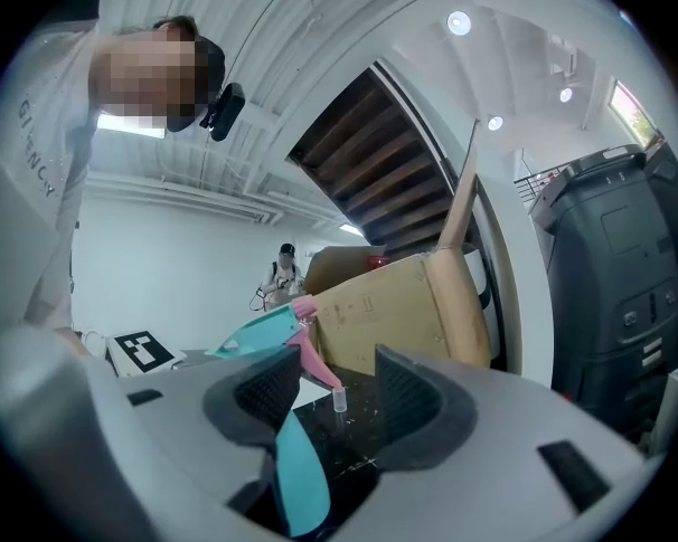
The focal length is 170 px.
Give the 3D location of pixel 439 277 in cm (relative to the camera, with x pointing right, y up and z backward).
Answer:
(19.1, -1.4, -29.6)

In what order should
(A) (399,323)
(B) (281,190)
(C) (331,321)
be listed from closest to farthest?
(A) (399,323)
(C) (331,321)
(B) (281,190)

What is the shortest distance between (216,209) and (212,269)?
899mm

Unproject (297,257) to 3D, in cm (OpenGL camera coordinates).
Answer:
(-77.8, 24.8, -306.5)

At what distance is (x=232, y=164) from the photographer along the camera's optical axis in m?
1.747

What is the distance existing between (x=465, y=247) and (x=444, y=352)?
1108 millimetres

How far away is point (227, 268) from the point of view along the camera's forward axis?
2203 millimetres

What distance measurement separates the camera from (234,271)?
226.3cm

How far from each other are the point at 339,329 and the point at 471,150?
52.6cm

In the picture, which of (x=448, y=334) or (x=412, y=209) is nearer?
(x=448, y=334)

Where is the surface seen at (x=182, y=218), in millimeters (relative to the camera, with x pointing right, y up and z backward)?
(-2246, 742, -1839)

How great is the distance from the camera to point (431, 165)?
1368 mm

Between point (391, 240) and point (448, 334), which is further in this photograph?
point (391, 240)

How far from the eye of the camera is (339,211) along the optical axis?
9.667ft

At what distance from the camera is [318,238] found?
3481 mm

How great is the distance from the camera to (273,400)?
0.071 m

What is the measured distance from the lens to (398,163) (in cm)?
153.7

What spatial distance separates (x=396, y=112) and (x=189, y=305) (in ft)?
10.333

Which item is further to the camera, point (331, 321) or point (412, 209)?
point (412, 209)

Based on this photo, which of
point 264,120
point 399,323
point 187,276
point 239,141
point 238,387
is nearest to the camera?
point 238,387

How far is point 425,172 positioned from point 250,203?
2.275 metres

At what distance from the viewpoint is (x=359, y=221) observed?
2.243 meters

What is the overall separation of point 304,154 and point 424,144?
4.232 ft
